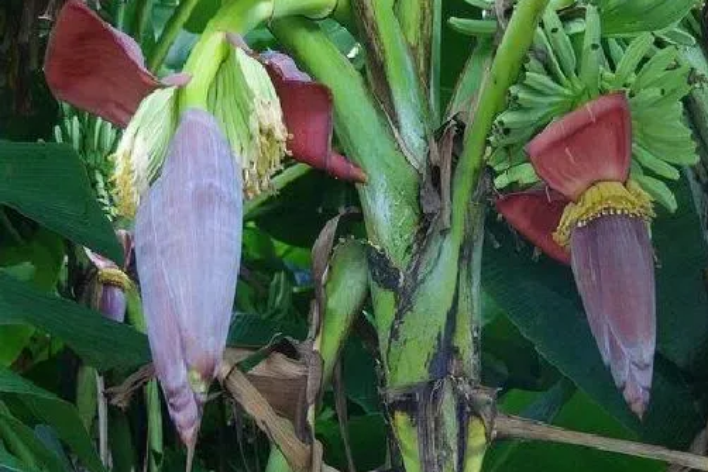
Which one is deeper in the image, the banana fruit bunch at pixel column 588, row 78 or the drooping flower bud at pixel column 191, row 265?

the banana fruit bunch

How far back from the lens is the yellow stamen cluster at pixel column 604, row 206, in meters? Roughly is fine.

1.73 m

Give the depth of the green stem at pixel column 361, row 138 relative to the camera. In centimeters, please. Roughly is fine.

177 cm

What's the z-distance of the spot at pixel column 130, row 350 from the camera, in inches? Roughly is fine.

77 in

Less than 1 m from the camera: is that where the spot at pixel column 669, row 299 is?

no

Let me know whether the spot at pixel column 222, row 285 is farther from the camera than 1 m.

yes

